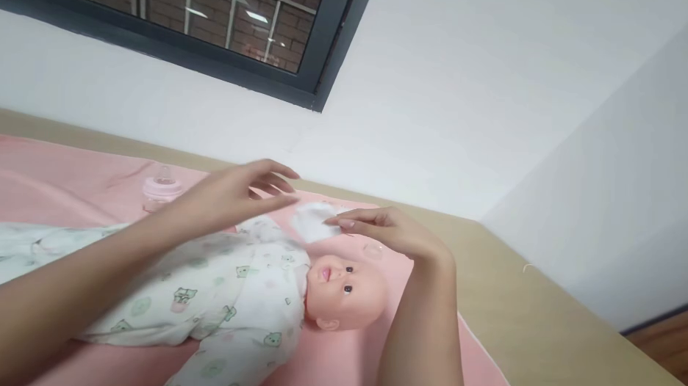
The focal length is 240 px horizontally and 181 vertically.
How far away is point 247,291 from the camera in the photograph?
0.788ft

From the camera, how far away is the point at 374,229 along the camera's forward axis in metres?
0.265

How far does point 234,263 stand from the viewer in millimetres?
260

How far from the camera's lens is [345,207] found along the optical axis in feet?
1.911

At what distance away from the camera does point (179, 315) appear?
0.217 metres

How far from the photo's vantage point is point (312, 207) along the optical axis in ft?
0.941

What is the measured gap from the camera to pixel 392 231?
0.851 feet

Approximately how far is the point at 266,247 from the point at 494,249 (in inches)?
28.96

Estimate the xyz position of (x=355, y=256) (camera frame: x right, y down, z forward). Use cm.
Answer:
(2.5, 18.5, 50.6)

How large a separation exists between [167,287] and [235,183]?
0.156m

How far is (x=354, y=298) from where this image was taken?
0.263m

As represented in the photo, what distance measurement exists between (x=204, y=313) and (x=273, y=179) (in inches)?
7.35

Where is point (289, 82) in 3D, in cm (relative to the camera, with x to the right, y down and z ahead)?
(-14.7, -39.3, 68.2)

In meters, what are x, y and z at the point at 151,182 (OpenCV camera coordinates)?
(-0.282, -0.018, 0.358)

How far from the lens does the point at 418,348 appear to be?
0.217 m
